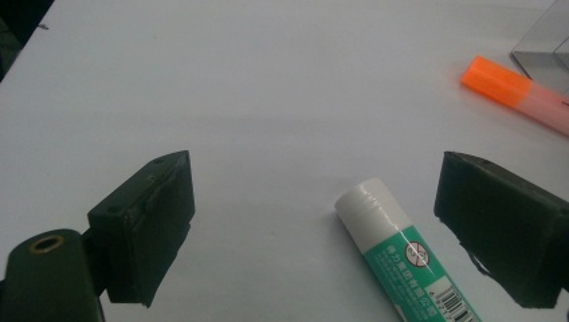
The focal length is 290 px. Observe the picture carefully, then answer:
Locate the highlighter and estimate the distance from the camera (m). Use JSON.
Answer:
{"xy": [517, 90], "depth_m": 0.196}

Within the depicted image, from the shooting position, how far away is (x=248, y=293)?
0.12 metres

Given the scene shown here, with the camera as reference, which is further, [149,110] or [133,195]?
[149,110]

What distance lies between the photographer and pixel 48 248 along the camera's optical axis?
0.06 meters

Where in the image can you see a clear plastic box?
[542,47]

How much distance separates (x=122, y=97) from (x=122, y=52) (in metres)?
0.04

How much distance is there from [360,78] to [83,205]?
0.607 feet

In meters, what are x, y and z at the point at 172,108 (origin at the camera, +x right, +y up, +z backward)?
(-0.068, 0.032, -0.176)

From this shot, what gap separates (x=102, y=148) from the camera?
156 millimetres

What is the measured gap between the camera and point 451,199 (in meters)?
0.08

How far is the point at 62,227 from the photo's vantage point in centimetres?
13.1

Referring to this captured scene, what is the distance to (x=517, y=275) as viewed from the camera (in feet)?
0.21

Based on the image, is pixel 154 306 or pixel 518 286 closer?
pixel 518 286

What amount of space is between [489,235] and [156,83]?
0.617ft

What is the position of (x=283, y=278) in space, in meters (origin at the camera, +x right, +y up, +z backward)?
(0.000, -0.052, -0.129)

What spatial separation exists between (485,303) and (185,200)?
138mm

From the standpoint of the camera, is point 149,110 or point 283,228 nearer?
point 283,228

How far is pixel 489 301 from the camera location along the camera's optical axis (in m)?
0.13

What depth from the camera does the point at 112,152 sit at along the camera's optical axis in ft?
0.51
